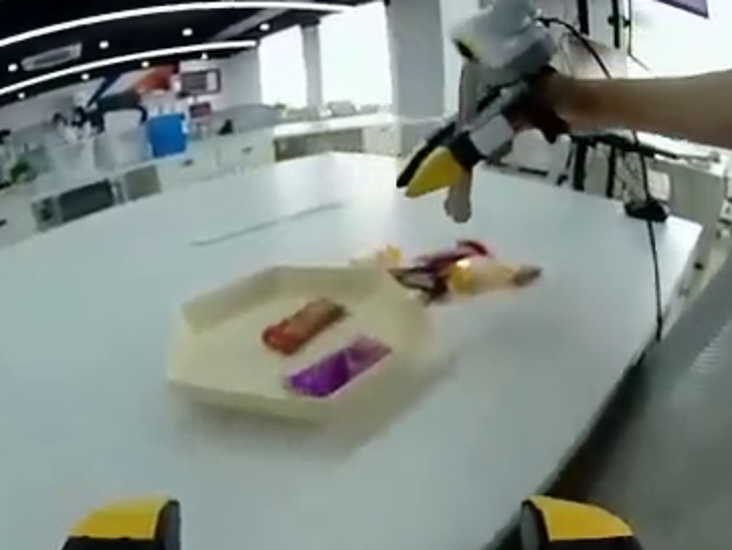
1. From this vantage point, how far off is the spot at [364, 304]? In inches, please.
~15.5 inches
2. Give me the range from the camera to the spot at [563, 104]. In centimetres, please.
~32.6 centimetres
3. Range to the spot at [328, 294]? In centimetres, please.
~41.3 centimetres
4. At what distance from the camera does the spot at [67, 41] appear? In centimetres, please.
~425.9 centimetres
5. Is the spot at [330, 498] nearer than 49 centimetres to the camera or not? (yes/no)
Yes
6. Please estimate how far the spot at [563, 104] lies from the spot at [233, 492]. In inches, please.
~15.2 inches
